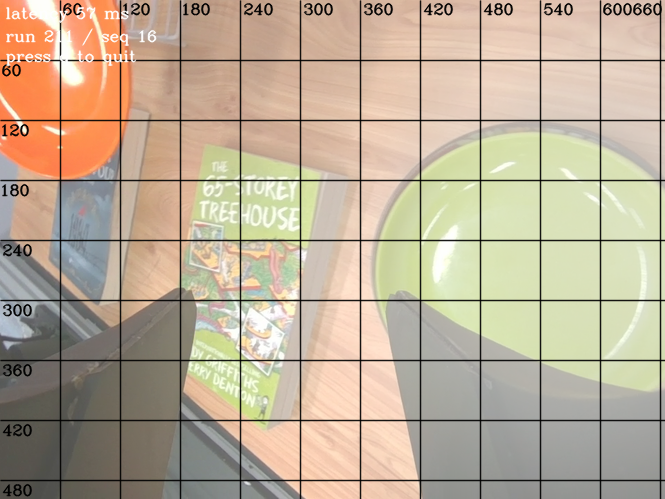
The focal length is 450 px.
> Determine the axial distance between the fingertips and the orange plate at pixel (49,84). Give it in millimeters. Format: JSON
{"result_mm": 158}
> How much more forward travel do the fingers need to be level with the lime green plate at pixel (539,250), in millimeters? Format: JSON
{"result_mm": 67}
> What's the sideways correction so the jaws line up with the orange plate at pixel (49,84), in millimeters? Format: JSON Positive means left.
{"left_mm": 141}
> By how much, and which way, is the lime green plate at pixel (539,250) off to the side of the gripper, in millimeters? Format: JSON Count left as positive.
{"left_mm": -133}
